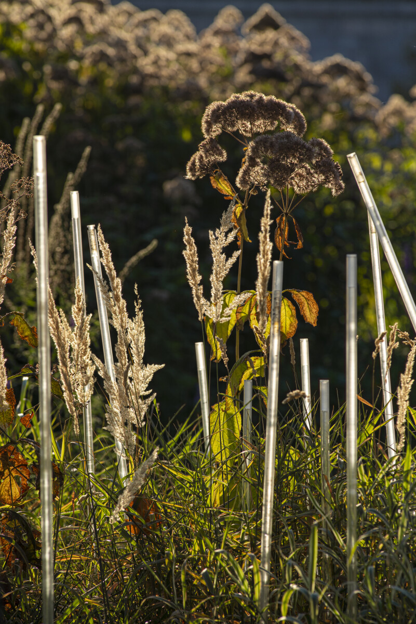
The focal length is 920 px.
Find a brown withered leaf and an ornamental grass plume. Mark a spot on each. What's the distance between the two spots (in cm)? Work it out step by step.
Brown withered leaf: pixel (281, 234), depth ≈ 108.5 cm
Ornamental grass plume: pixel (127, 360), depth ≈ 100.8 cm
Difference across the image ≈ 22.6 cm
Depth difference = 108.5 − 100.8 = 7.7 cm
Distance = √(difference across the image² + depth difference²) = √(22.6² + 7.7²) = 23.9 cm
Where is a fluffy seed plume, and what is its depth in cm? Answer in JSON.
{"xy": [263, 264], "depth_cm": 89.3}
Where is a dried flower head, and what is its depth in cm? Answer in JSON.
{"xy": [290, 164], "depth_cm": 101.4}
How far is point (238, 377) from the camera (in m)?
1.100
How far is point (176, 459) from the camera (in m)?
1.114
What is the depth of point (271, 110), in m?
1.055
